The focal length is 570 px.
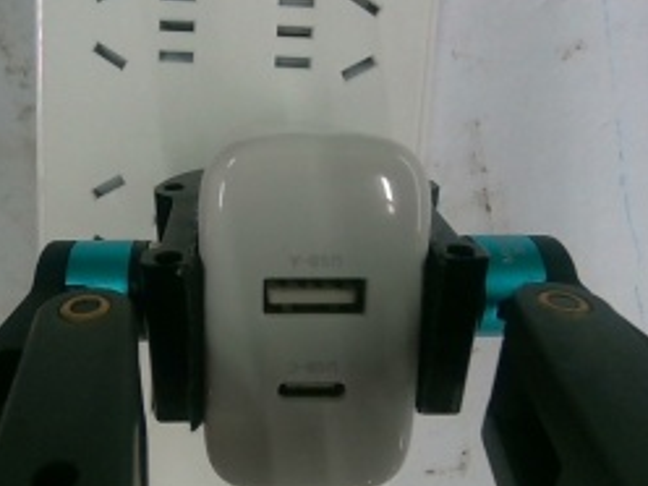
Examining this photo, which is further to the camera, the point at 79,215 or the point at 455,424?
the point at 455,424

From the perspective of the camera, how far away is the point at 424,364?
6.9cm

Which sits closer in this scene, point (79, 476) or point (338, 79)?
point (79, 476)

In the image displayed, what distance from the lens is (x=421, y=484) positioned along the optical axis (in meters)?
0.18

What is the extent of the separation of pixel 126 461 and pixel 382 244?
0.04 m

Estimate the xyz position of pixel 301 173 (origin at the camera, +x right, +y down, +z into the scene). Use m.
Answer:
(-0.003, -0.007, 0.061)

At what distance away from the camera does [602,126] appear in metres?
0.17

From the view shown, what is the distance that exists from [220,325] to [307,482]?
0.02 meters

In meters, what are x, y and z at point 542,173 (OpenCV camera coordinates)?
(0.059, -0.019, 0.166)

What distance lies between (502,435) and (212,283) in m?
0.04

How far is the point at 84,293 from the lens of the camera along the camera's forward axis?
6.2cm

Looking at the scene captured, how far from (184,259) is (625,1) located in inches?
5.95

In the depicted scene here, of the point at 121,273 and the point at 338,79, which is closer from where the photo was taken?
the point at 121,273

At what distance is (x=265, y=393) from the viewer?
0.211 ft

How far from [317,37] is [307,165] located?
0.235 feet

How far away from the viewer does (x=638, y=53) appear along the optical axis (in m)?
0.16

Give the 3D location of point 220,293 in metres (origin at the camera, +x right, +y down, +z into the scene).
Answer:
(-0.011, 0.006, 0.062)

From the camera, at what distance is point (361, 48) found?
125 millimetres

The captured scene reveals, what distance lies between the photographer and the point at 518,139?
163 millimetres

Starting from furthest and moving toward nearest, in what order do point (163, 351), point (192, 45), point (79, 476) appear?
1. point (192, 45)
2. point (163, 351)
3. point (79, 476)

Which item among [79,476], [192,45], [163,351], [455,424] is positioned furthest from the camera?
[455,424]

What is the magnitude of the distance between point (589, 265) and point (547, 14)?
0.07 m

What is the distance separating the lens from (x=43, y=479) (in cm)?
3.9
